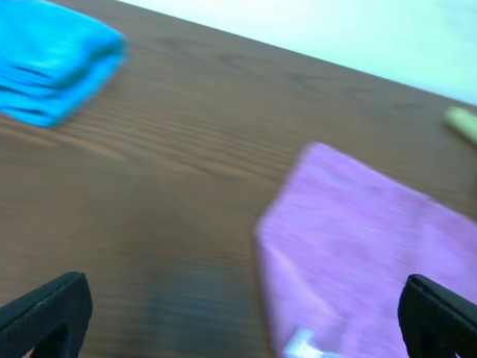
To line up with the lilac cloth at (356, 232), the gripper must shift right.
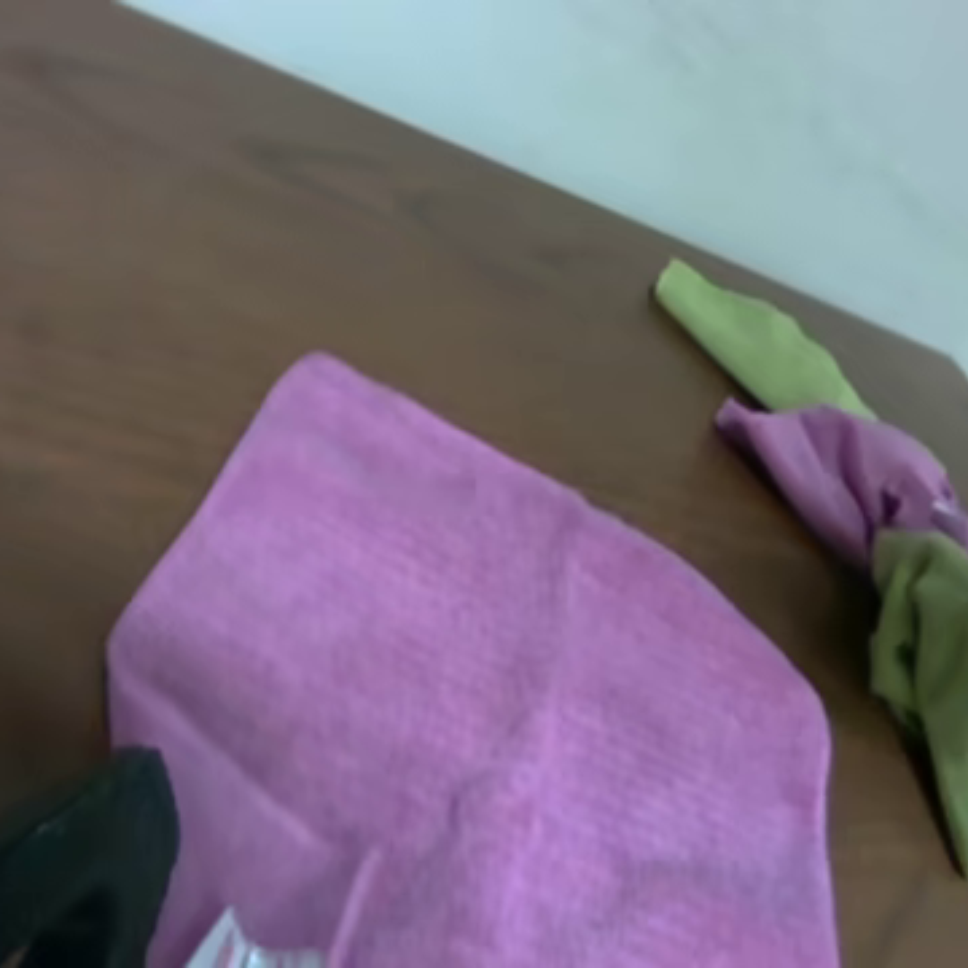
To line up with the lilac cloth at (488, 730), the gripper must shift left.
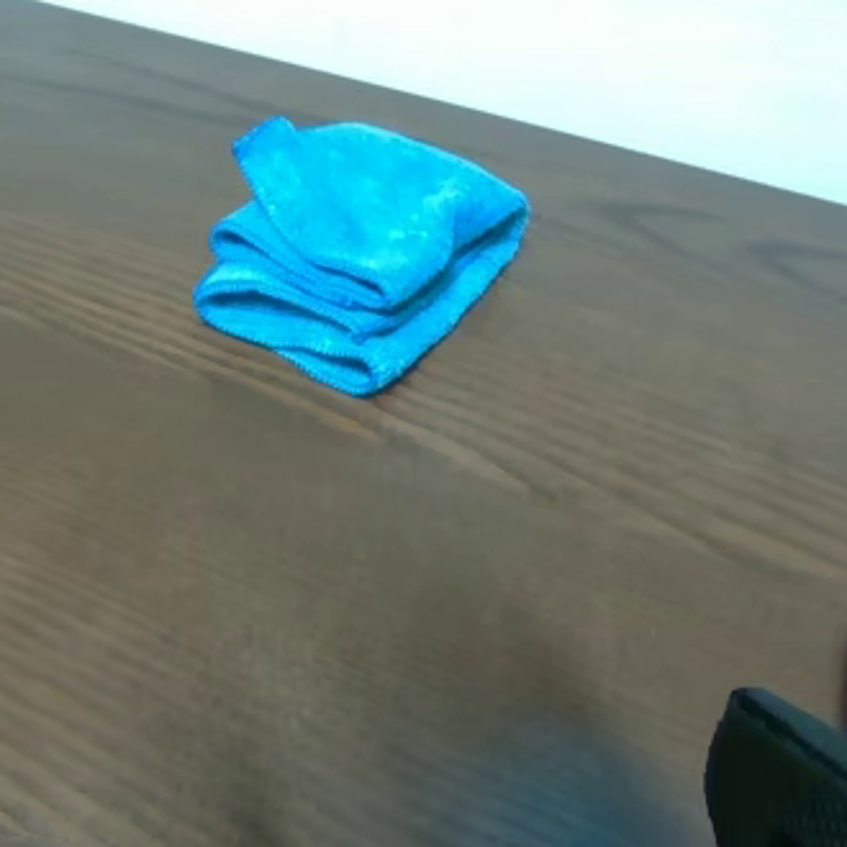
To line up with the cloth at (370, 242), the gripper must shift right.
